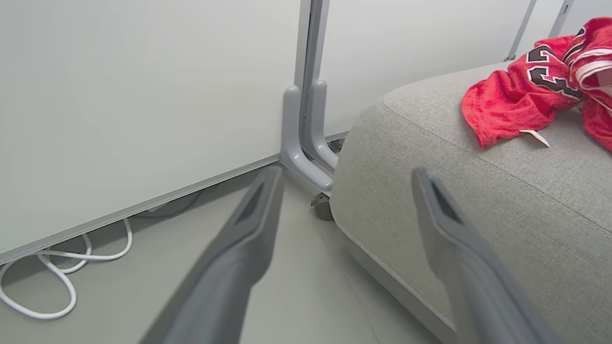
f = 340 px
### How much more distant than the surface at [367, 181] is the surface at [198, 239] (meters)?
0.208

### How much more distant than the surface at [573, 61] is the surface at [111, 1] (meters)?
0.101

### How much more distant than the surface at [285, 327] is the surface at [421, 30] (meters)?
0.328

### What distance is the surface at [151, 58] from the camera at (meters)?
0.527

